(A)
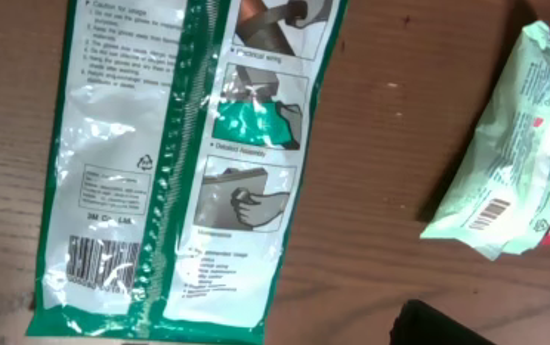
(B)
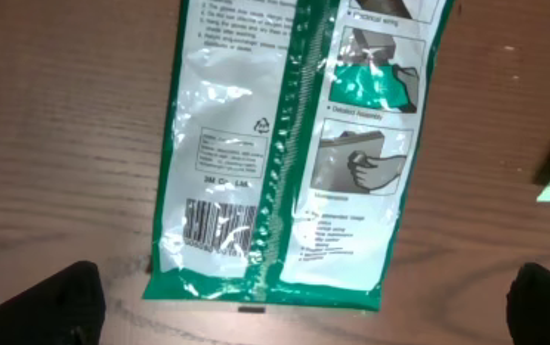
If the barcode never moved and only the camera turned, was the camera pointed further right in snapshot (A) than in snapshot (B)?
yes
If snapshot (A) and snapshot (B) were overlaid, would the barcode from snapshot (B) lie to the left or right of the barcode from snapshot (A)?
right
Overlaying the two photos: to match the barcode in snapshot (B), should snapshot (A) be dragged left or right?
right
